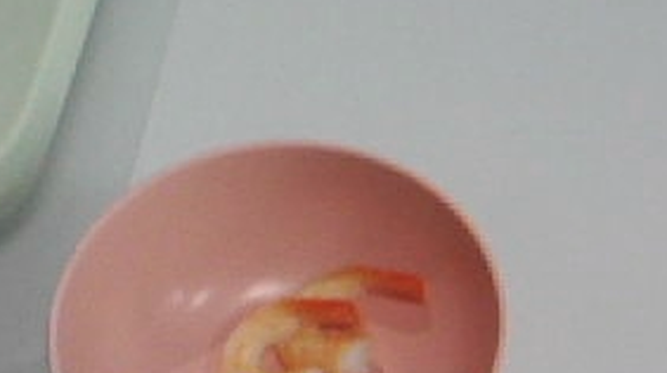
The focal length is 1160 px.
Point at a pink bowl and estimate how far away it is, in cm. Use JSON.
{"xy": [228, 232], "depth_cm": 38.8}
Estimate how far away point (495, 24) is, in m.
0.487
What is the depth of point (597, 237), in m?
0.427
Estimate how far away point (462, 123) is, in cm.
45.7
